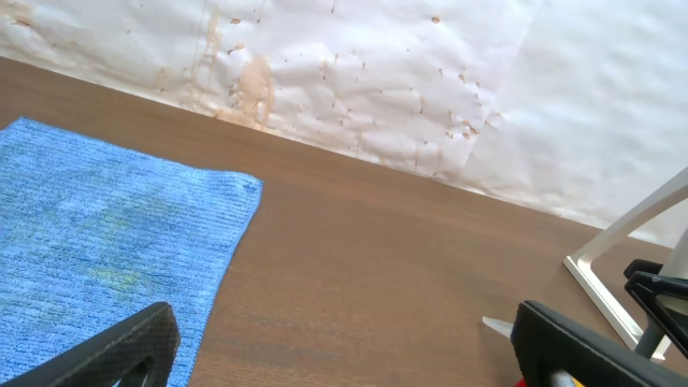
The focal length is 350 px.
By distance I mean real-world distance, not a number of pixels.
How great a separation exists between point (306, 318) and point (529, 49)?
53.7cm

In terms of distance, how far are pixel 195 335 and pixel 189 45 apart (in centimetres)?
46.6

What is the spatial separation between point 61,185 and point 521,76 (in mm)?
651

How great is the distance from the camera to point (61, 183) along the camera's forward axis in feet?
1.151

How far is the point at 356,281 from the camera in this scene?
1.187 ft

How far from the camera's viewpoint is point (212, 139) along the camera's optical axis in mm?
530

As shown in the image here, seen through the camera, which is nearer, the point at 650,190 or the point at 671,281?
the point at 671,281

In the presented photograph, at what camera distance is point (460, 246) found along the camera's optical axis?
0.479m

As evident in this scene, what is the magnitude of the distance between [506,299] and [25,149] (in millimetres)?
569

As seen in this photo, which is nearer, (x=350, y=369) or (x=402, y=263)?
(x=350, y=369)

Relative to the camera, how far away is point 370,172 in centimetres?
59.5

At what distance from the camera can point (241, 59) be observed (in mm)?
558

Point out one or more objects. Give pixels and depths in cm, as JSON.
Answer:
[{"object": "pale papered wall", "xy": [375, 74], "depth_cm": 56.9}]

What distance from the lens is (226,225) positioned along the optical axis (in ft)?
1.215

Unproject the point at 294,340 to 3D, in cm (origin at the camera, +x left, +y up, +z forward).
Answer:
(3.5, -11.8, 28.2)

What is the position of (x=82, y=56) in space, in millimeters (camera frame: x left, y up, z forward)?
(411, 223, 556)

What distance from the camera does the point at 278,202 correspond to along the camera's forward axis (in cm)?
43.9

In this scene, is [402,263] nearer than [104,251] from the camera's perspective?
No
